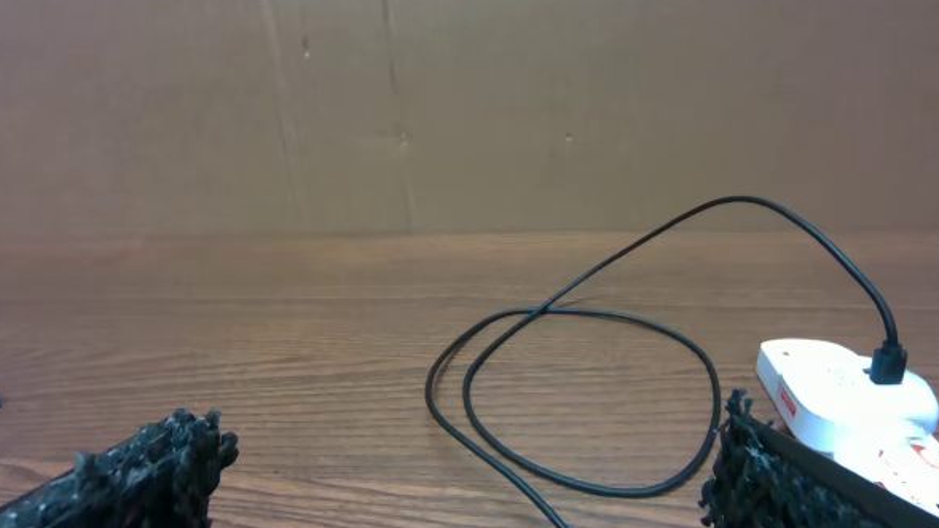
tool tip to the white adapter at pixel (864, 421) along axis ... 134 mm
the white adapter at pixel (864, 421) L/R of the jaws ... right
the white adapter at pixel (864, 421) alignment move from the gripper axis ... right: 202 mm, then down: 119 mm
